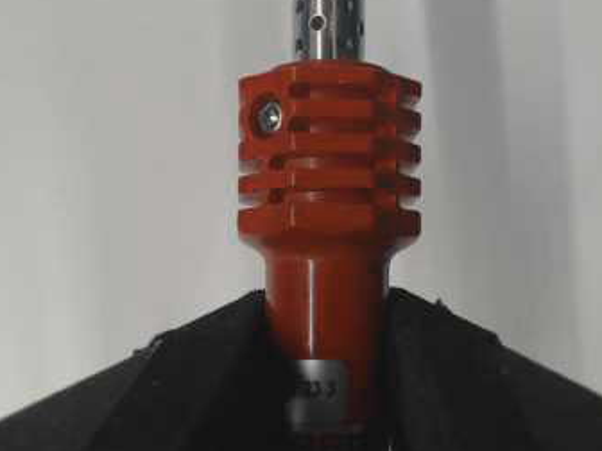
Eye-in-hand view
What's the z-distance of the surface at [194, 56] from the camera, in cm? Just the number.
21.0
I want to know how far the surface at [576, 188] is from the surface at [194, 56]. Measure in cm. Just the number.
7.6
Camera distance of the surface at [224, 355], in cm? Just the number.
11.7
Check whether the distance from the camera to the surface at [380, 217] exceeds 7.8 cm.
yep
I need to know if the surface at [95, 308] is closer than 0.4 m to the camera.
yep
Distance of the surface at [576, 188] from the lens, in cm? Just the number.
22.1
